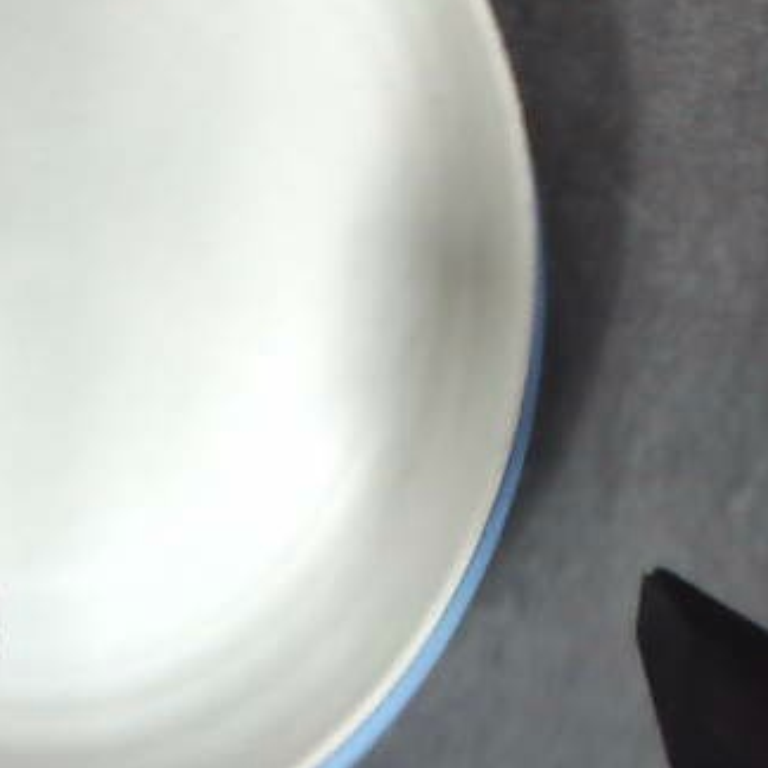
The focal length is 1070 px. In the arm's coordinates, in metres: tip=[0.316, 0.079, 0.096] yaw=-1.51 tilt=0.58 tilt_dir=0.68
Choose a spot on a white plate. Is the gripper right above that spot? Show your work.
White plate: pixel (41, 219)
Where the gripper would land: (425, 569)
Gap right in the picture ≈ -0.082 m
Gap up in the picture ≈ 0.063 m
Picture right, in the arm's axes = (cos(yaw), sin(yaw)) = (cos(-1.51), sin(-1.51)) = (0.061, -0.998)
Picture up, in the arm's axes = (-sin(yaw), cos(yaw)) = (0.998, 0.061)
Move = gap right × picture right + gap up × picture up = -0.082 × (0.061, -0.998) + 0.063 × (0.998, 0.061) = (0.058, 0.086) m
Target = tip + move = (0.316, 0.079) + (0.058, 0.086) = (0.374, 0.165) m
Length of the move = √(0.058² + 0.086²) = 0.104 m
Lined up (within 0.02 m)? 0.104 ≥ 0.02, so no
